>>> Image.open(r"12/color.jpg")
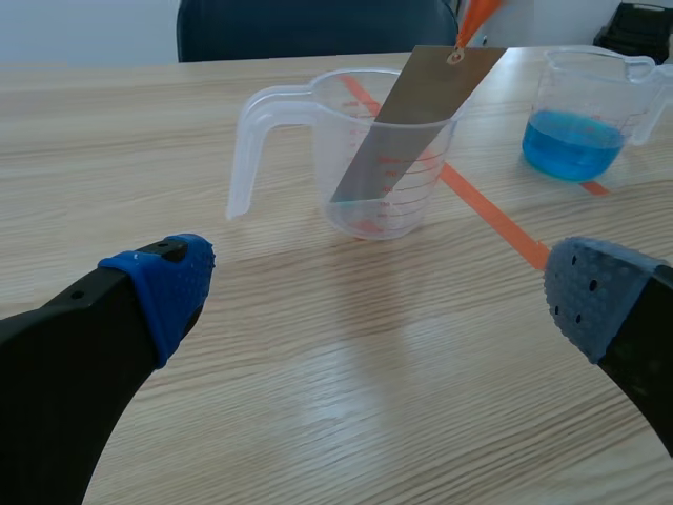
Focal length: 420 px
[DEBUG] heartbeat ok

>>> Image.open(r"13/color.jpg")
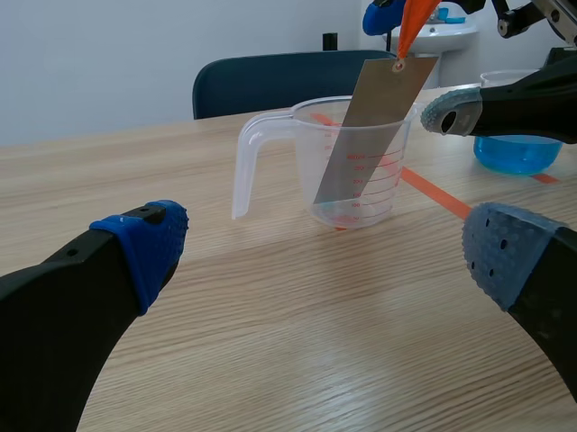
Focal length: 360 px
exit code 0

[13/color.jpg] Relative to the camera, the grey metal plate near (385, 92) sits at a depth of 20.4 cm.
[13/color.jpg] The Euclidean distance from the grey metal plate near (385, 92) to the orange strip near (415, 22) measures 4.1 cm.
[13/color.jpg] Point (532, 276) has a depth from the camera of 8.3 cm.
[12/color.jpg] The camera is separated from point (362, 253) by 26.7 cm.
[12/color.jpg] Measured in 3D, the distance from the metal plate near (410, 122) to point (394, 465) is 16.0 cm.
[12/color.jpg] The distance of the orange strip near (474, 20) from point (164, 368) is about 19.9 cm.
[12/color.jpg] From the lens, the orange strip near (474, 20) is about 15.4 cm away.
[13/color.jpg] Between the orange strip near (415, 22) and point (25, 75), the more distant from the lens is point (25, 75).
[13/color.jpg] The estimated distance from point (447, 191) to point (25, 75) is 154.0 cm.
